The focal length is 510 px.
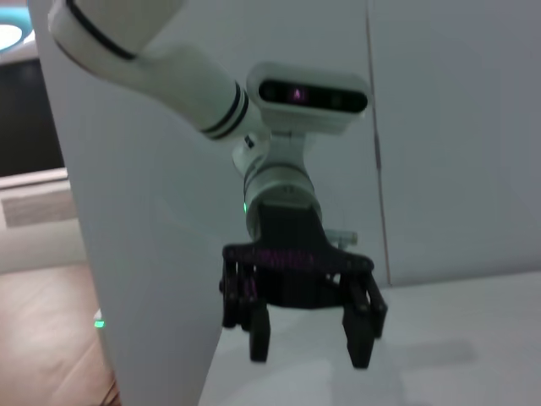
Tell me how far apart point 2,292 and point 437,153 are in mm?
3263

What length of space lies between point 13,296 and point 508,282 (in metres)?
3.155

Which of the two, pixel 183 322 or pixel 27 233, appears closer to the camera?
pixel 183 322

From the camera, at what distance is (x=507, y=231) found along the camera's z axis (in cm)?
68.6

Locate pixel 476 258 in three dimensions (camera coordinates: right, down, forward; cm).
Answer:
(26.9, 7.3, 69.4)

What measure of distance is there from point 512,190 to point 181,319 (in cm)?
47.4

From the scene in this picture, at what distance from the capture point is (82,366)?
211.9 centimetres

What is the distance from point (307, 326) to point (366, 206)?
17.8 cm

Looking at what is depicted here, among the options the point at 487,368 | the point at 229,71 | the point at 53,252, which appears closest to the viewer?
the point at 487,368

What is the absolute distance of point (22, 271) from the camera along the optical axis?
3.662 metres

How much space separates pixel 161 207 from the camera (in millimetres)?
672

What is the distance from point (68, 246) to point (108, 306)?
355.5 centimetres

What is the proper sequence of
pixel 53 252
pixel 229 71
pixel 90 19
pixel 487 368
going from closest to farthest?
pixel 90 19
pixel 487 368
pixel 229 71
pixel 53 252

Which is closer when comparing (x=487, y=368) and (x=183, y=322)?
(x=487, y=368)

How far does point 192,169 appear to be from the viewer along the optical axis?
2.173ft

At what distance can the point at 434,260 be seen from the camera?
69.6cm

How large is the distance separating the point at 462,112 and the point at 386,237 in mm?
188

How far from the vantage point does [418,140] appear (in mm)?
665

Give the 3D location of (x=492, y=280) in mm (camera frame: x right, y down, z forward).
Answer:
(277, 98, 662)

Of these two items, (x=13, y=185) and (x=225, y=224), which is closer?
(x=225, y=224)

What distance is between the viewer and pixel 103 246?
2.244ft

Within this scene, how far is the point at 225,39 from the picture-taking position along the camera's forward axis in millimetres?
635

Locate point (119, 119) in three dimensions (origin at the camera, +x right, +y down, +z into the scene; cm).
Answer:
(-19.7, -10.7, 64.8)
